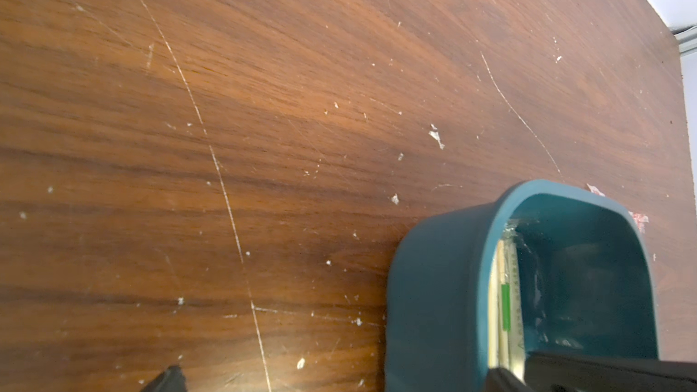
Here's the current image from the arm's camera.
> Sideways move to line up with the teal storage box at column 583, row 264, please. Use mm.
Right 166 millimetres
> Give the along-axis distance from the fingertip plane to the teal storage box. Use mm.
Roughly 100 millimetres
